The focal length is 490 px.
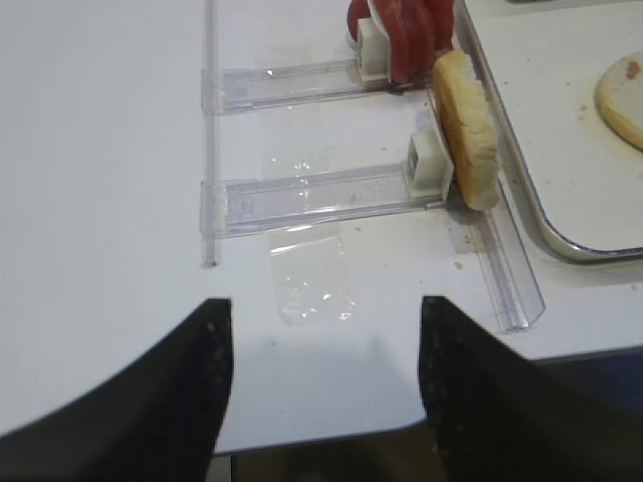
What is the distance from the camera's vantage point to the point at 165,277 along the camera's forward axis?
0.338 metres

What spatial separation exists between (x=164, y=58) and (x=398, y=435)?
0.363 meters

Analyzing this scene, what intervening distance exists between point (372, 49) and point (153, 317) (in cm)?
25.2

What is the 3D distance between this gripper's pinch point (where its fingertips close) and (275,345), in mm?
199

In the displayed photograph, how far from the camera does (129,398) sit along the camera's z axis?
2.87 inches

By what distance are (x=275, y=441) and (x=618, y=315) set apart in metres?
0.220

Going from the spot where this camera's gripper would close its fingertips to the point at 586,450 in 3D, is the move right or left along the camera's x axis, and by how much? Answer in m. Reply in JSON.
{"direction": "right", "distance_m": 0.030}

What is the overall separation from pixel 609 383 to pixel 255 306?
0.217 metres

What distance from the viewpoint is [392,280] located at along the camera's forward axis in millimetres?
330

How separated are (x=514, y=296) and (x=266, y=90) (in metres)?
0.257

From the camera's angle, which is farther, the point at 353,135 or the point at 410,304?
the point at 353,135

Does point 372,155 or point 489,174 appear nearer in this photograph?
point 489,174

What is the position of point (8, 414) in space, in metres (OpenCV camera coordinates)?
(-0.189, 0.118, 0.298)

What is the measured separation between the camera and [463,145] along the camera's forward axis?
0.298 meters

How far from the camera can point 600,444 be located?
60 millimetres

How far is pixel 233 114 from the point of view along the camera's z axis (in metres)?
0.411

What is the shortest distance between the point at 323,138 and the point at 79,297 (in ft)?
0.694

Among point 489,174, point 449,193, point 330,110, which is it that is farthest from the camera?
point 330,110

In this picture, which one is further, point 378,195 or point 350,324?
point 378,195

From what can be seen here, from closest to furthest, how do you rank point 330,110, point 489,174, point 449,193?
point 489,174, point 449,193, point 330,110

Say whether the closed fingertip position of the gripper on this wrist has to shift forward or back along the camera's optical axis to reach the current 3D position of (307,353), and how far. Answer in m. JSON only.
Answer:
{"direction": "forward", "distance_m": 0.186}

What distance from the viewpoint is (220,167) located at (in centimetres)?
38.3

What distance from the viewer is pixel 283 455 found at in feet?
0.966

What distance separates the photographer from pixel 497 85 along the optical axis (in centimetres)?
39.1

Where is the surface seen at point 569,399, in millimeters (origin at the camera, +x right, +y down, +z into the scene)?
(37, 27, 75)

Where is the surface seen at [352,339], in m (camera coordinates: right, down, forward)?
(0.019, 0.077, 0.310)

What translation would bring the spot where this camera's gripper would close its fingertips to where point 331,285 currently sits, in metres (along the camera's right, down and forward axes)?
(0.005, 0.017, 0.210)
